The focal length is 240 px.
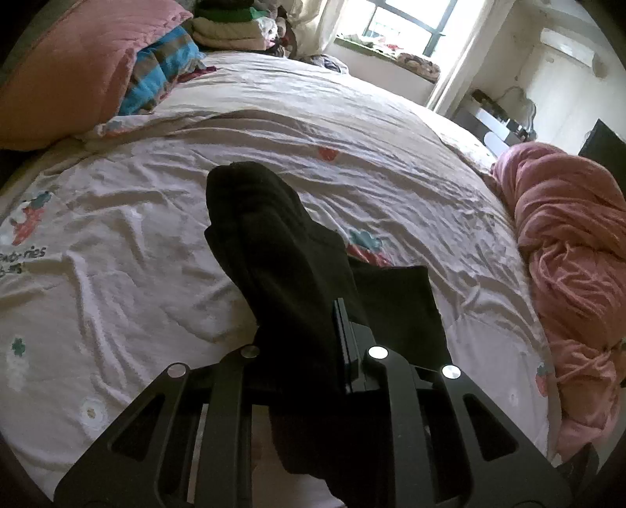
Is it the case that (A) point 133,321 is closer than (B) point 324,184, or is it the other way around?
(A) point 133,321

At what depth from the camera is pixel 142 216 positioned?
271mm

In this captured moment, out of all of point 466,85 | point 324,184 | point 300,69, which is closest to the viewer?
point 324,184

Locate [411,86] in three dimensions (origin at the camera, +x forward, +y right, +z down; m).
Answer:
(2.152, 1.143, -1.874)

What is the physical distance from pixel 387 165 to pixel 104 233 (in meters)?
0.561

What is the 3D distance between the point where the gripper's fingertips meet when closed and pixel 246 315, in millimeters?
144

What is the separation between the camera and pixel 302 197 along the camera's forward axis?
0.387m

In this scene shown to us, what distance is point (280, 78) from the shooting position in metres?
0.822

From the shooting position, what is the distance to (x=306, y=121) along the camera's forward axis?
22.63 inches

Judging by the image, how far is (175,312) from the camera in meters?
0.225

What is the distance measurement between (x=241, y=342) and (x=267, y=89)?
0.800m

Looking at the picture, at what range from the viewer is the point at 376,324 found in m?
0.270

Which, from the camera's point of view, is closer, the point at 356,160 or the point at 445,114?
the point at 356,160

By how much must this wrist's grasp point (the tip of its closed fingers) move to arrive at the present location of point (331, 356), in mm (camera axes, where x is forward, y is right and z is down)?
(-49, 7, 5)

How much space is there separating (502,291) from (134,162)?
757 mm

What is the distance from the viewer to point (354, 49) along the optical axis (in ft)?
6.096

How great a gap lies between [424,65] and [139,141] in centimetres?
290.9

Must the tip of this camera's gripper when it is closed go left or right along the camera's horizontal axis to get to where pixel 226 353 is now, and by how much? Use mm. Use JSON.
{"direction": "left", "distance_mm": 88}

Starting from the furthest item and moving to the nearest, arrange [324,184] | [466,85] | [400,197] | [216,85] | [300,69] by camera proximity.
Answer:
[466,85]
[300,69]
[216,85]
[400,197]
[324,184]

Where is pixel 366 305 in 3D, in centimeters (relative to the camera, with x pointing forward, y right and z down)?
(28.5, 6.6, 6.9)

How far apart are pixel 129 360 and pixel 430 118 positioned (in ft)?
5.275

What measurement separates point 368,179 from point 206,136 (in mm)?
331

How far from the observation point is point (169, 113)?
37.6cm

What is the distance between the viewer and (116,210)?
0.254 m

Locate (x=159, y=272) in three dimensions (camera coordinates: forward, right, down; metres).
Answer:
(0.243, -0.180, 0.028)

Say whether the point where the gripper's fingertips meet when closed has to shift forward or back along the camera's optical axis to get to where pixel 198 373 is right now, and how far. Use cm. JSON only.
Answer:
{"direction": "back", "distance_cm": 6.1}
